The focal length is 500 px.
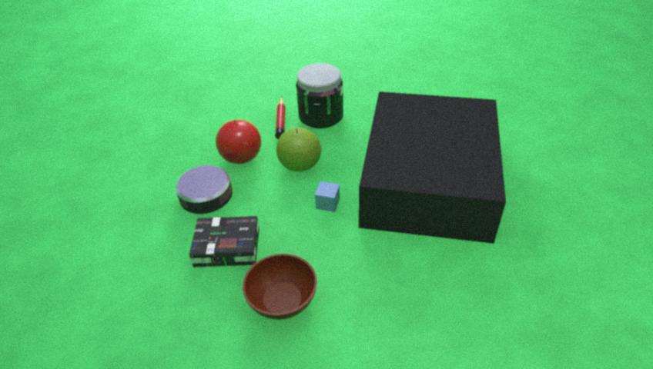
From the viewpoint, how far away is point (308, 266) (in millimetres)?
658

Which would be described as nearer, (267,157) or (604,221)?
(604,221)

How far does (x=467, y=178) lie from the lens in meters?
0.697

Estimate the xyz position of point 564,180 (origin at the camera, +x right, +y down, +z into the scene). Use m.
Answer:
(0.383, -0.007, 0.812)

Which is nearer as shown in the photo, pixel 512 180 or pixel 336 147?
pixel 512 180

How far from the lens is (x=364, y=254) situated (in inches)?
28.16

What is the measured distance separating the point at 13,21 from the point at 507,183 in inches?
51.78

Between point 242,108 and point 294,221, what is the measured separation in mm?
330

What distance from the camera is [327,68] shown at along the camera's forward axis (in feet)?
3.007

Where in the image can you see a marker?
(280,118)

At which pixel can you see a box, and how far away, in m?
(225, 241), 0.704 m

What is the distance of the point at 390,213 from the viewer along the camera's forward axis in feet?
2.355

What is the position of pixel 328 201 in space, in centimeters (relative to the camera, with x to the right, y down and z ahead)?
(0.3, 2.5, 76.6)

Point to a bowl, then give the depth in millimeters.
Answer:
(279, 286), 676 millimeters

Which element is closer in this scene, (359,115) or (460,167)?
(460,167)

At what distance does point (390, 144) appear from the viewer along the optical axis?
29.86 inches

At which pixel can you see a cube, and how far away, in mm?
(327, 196), 761 mm

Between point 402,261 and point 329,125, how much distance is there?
330 mm

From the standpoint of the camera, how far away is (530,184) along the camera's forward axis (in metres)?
0.809

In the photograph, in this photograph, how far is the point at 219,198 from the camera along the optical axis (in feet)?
2.540

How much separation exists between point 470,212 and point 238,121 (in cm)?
40.7
